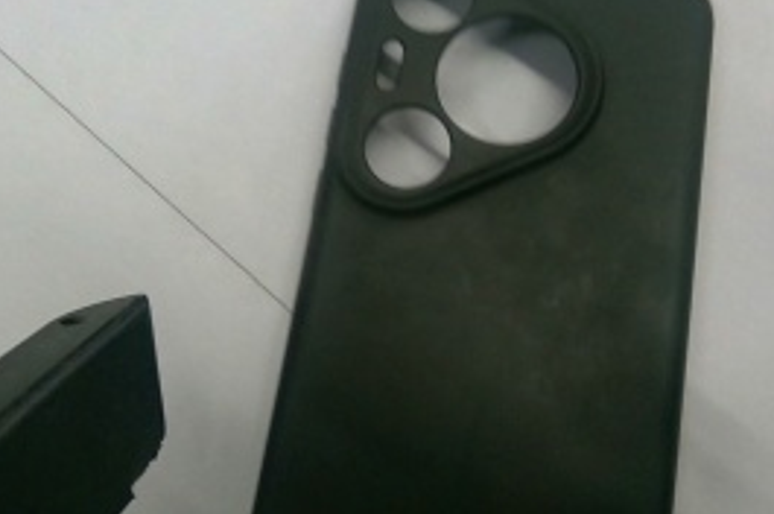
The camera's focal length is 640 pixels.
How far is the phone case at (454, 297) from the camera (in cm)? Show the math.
Actual size ≈ 7.7 cm
Edges: (299, 283), (686, 319)
Size in the image = √((686 - 299)² + (319 - 283)²) = 389 px
Depth = focal length × actual size / size in the image = 640 × 7.7 / 389 = 12.7 cm
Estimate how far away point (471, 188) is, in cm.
12.9
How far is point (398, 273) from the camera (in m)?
0.13
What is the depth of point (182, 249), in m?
0.14
